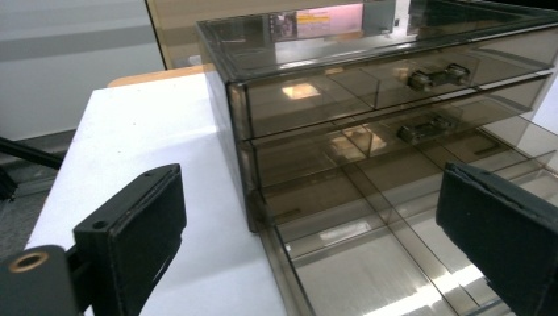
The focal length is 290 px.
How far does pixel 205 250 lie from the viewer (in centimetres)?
17.7

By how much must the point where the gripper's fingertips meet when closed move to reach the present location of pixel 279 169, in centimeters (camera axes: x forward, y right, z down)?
(4.8, -0.9, -0.1)

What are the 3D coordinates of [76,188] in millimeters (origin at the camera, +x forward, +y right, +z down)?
(225, -161, 24)

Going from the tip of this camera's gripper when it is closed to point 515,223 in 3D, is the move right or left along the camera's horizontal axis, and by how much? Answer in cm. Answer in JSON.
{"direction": "right", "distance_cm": 4.2}

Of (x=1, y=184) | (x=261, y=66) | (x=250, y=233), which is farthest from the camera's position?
(x=1, y=184)

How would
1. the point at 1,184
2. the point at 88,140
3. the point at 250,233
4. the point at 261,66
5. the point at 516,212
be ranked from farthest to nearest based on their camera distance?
the point at 1,184 > the point at 88,140 > the point at 250,233 > the point at 261,66 > the point at 516,212

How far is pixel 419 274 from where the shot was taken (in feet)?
0.521

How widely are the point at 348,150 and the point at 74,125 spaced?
149.9 cm

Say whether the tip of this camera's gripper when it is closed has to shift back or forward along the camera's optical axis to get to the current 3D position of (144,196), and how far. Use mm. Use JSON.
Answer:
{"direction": "back", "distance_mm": 42}

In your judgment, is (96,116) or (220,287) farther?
(96,116)

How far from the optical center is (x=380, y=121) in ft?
0.553

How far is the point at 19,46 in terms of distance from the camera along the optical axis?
1.066 m

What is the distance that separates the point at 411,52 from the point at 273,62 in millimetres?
74

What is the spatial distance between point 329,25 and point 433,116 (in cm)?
10.3

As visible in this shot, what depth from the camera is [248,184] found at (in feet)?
0.521

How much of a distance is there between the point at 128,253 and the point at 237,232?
12.6 centimetres

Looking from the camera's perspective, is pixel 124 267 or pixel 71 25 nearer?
pixel 124 267

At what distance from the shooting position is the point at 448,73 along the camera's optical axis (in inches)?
6.38

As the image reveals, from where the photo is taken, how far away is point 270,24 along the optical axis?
0.716ft

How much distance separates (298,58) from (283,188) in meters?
0.074

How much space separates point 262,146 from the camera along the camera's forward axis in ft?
0.489

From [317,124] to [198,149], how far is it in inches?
5.65

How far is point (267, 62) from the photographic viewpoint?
140 mm

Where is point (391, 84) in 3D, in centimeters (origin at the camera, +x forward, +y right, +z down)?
(15.7, 6.2, -4.0)

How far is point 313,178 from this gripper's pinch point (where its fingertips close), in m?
0.064

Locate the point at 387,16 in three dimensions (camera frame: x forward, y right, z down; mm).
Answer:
(238, 91, -119)

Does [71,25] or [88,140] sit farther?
[71,25]
